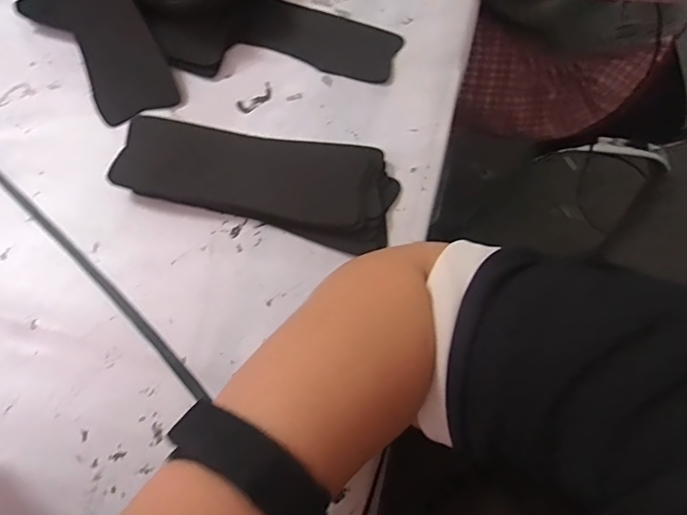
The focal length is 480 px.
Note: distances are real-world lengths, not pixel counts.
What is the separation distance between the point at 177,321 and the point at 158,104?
7.60 inches

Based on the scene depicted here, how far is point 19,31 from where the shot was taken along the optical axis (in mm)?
446

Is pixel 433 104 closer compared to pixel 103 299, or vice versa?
pixel 103 299

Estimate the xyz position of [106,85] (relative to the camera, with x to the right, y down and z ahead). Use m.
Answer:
(-0.202, -0.147, 0.410)

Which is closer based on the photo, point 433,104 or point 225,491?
point 225,491

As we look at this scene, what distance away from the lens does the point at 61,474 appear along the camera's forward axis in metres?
0.298

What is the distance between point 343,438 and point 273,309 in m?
0.153

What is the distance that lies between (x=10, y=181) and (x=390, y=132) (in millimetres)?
311

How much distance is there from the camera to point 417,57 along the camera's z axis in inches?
17.86

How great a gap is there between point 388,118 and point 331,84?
0.207 feet

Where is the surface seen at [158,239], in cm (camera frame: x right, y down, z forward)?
(-14.1, -1.4, 36.5)

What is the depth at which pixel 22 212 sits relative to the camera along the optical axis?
1.213ft

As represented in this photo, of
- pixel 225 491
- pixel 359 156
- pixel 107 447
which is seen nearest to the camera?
pixel 225 491

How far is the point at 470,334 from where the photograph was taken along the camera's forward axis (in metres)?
0.247

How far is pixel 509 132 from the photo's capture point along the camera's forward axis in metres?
0.746

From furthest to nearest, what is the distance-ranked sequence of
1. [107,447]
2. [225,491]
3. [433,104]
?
1. [433,104]
2. [107,447]
3. [225,491]

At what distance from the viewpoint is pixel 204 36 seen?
1.360 ft

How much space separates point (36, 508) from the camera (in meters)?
0.291

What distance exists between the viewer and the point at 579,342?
23.3cm

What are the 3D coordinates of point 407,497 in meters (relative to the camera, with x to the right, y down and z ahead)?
(0.042, 0.158, 0.315)

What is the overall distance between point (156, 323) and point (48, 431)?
9.2 centimetres

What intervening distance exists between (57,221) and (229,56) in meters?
0.210

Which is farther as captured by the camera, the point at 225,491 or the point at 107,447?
the point at 107,447
